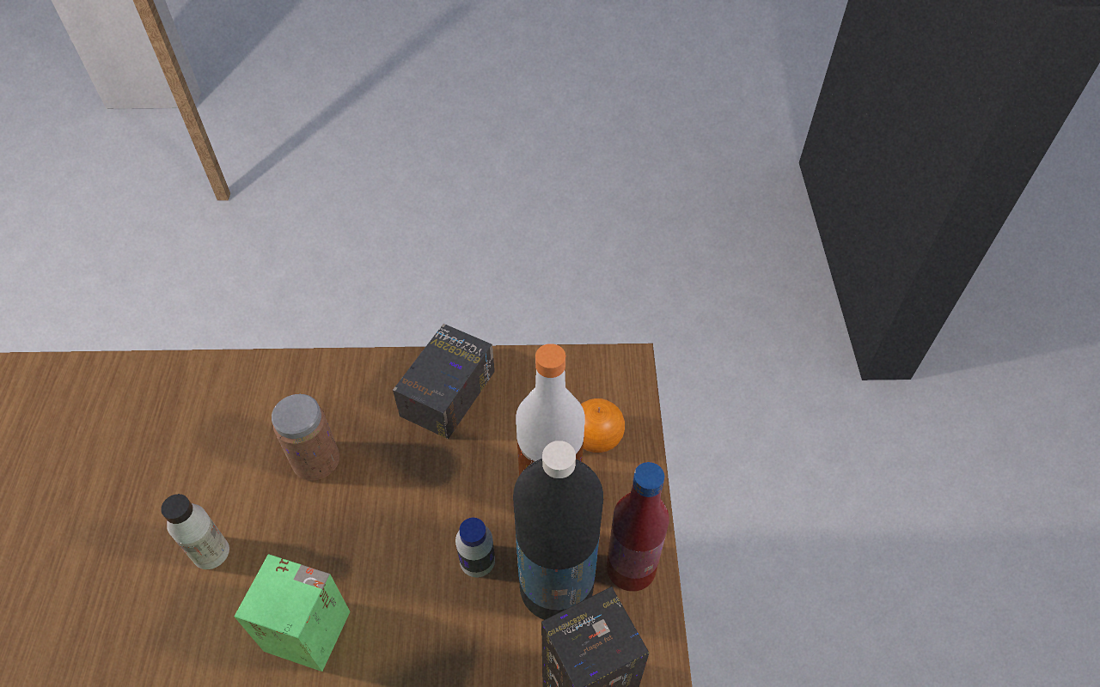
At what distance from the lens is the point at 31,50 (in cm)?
302.0

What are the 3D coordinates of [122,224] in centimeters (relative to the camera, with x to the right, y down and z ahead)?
(-125.3, -34.9, 249.9)

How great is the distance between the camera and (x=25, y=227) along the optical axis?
2.492 metres

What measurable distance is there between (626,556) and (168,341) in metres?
1.714

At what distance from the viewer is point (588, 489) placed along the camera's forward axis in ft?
2.627

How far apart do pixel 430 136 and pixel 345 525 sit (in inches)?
75.09

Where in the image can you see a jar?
[305, 436]

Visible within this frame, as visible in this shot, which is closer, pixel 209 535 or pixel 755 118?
pixel 209 535

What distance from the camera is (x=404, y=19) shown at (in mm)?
3138

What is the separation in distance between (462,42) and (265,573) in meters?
2.523

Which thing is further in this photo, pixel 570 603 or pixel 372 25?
pixel 372 25

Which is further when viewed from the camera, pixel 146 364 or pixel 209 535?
pixel 146 364

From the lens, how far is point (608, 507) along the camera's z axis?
3.526ft

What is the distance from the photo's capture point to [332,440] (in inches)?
42.21

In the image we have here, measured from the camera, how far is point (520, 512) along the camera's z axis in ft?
2.666

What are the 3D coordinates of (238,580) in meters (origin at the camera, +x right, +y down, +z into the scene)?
(-0.372, 0.283, 1.017)

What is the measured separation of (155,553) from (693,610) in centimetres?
114.4

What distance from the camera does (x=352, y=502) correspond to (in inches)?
42.46
